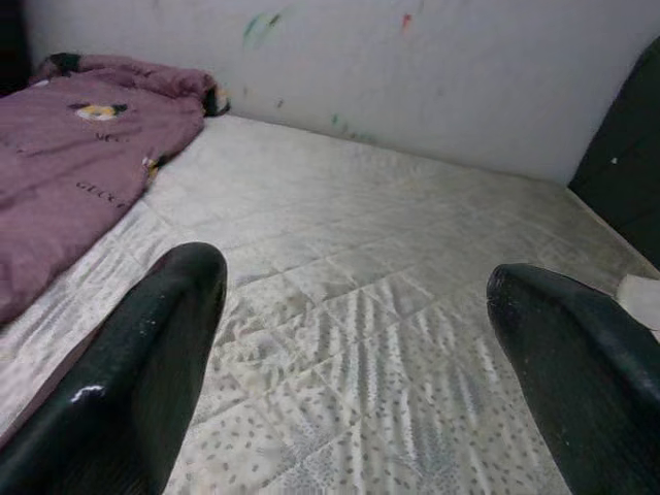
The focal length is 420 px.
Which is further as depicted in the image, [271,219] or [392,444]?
[271,219]

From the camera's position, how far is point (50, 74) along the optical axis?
122.9 cm

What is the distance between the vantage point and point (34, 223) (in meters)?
0.635

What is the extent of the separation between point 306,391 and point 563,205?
107.2cm

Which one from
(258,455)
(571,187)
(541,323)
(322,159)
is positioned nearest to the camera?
(541,323)

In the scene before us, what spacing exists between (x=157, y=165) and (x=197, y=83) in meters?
0.428

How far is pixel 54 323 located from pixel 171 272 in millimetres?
555

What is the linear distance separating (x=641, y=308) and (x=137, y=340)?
0.868 m

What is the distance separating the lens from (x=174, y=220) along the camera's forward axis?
0.771m

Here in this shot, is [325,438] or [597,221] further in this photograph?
[597,221]

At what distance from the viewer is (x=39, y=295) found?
0.545 m

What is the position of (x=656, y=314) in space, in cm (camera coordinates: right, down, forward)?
(53.5, 11.1, 67.6)

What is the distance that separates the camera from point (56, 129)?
3.014 ft

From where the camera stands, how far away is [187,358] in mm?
78

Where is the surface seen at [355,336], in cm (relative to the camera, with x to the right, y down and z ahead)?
(3.6, 13.3, 61.2)

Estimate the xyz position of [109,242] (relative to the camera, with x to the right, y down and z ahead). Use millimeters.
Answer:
(-360, -6, 676)

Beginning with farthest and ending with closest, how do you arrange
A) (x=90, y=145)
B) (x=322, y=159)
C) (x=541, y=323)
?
(x=322, y=159) > (x=90, y=145) > (x=541, y=323)

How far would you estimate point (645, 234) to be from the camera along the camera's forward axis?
1075 mm

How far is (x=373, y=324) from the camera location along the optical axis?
644 millimetres

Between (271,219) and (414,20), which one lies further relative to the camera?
(414,20)

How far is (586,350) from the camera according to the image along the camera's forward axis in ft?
0.216

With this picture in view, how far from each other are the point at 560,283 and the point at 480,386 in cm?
55.8
